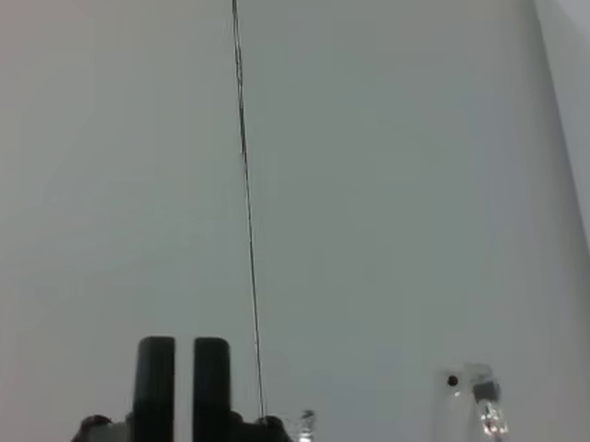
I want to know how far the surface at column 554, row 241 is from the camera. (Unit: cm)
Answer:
~90.7 cm.
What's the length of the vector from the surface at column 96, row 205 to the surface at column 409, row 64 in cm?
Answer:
~38.9 cm.
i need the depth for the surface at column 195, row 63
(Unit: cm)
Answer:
~95.0 cm.
